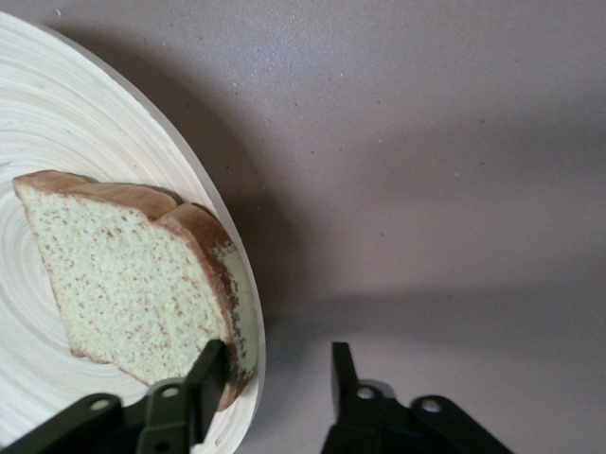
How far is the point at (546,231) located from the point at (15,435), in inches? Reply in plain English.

About 14.5 in, straight-line.

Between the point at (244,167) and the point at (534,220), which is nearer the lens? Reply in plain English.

That's the point at (534,220).

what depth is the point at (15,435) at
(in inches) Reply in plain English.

10.6 in, roughly.

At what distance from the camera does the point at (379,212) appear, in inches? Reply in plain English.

6.5 in.

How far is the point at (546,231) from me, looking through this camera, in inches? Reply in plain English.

That's 5.8 in.

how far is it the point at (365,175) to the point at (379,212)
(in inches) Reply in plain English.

Close to 0.7 in.

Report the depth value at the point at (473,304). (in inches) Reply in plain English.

About 6.6 in from the camera.

